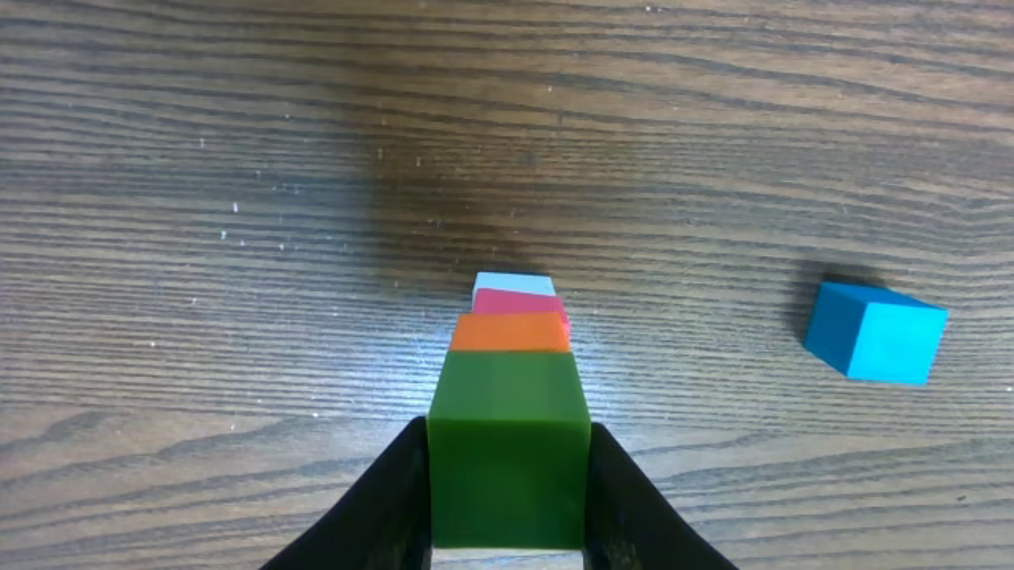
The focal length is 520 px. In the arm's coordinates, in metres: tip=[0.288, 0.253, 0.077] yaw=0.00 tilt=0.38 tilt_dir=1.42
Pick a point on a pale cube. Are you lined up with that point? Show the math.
Pale cube: at (517, 284)
Spot straight below the gripper: (509, 443)
Error right in the image ≈ 0.002 m
Error up in the image ≈ 0.014 m
Image right, in the arm's axes = (cos(yaw), sin(yaw)) = (cos(0.00), sin(0.00)) = (1.000, 0.000)
Image up, in the arm's axes = (-sin(yaw), cos(yaw)) = (0.000, 1.000)
Move = error right · image right + error up · image up = 0.002 · (1.000, 0.000) + 0.014 · (0.000, 1.000) = (0.002, 0.014) m
Target = tip + move = (0.288, 0.253) + (0.002, 0.014) = (0.290, 0.267) m
Length of the move = √(0.002² + 0.014²) = 0.014 m
Lined up (within 0.02 m)? 0.014 < 0.02, so yes
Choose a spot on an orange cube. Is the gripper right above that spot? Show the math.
Orange cube: at (509, 331)
Spot straight below the gripper: (509, 443)
Error right in the image ≈ 0.000 m
Error up in the image ≈ 0.014 m
Image right, in the arm's axes = (cos(yaw), sin(yaw)) = (cos(0.00), sin(0.00)) = (1.000, 0.000)
Image up, in the arm's axes = (-sin(yaw), cos(yaw)) = (0.000, 1.000)
Move = error right · image right + error up · image up = 0.000 · (1.000, 0.000) + 0.014 · (0.000, 1.000) = (0.000, 0.014) m
Target = tip + move = (0.288, 0.253) + (0.000, 0.014) = (0.288, 0.267) m
Length of the move = √(0.000² + 0.014²) = 0.014 m
Lined up (within 0.02 m)? 0.014 < 0.02, so yes
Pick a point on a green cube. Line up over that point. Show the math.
Green cube: at (509, 415)
Spot straight below the gripper: (509, 443)
Error right in the image ≈ 0.001 m
Error up in the image ≈ 0.011 m
Image right, in the arm's axes = (cos(yaw), sin(yaw)) = (cos(0.00), sin(0.00)) = (1.000, 0.000)
Image up, in the arm's axes = (-sin(yaw), cos(yaw)) = (0.000, 1.000)
Move = error right · image right + error up · image up = 0.001 · (1.000, 0.000) + 0.011 · (0.000, 1.000) = (0.001, 0.011) m
Target = tip + move = (0.288, 0.253) + (0.001, 0.011) = (0.289, 0.264) m
Length of the move = √(0.001² + 0.011²) = 0.011 m
Lined up before the move (within 0.02 m)? 0.011 < 0.02, so yes
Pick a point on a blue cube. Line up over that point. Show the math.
Blue cube: at (875, 331)
Spot straight below the gripper: (509, 443)
Error right in the image ≈ 0.114 m
Error up in the image ≈ -0.001 m
Image right, in the arm's axes = (cos(yaw), sin(yaw)) = (cos(0.00), sin(0.00)) = (1.000, 0.000)
Image up, in the arm's axes = (-sin(yaw), cos(yaw)) = (0.000, 1.000)
Move = error right · image right + error up · image up = 0.114 · (1.000, 0.000) + (-0.001) · (0.000, 1.000) = (0.114, -0.001) m
Target = tip + move = (0.288, 0.253) + (0.114, -0.001) = (0.402, 0.252) m
Length of the move = √(0.114² + (-0.001)²) = 0.114 m
Lined up before the move (within 0.02 m)? 0.114 ≥ 0.02, so no
